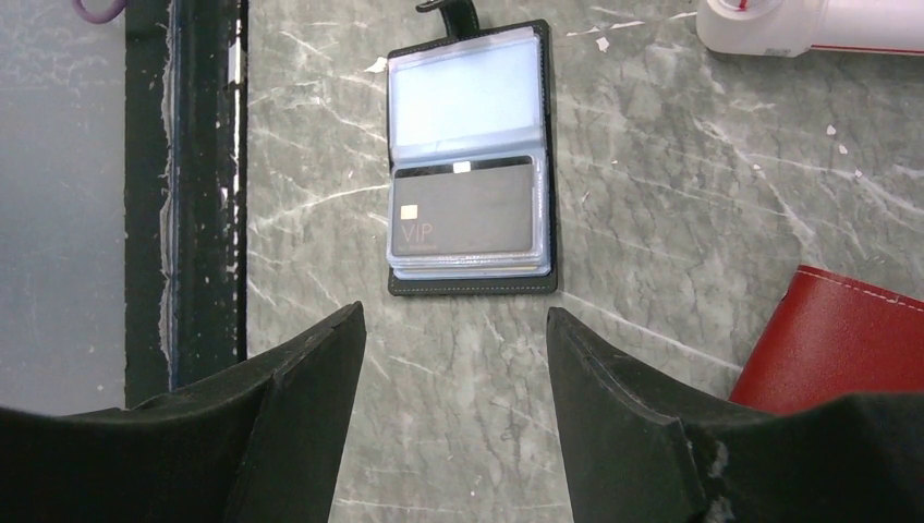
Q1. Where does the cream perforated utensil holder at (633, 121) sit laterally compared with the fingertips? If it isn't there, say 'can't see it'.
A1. can't see it

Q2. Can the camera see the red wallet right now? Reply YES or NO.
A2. YES.

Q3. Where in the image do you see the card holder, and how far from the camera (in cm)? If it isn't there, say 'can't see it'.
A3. (471, 163), 27.3 cm

